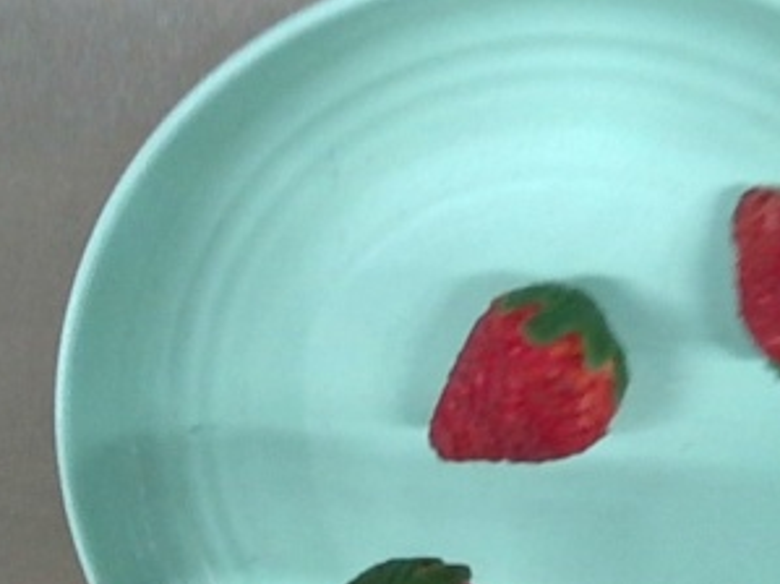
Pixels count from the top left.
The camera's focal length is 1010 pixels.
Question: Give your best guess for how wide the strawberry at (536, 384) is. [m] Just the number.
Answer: 0.031

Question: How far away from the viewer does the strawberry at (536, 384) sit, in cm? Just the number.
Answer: 17.4

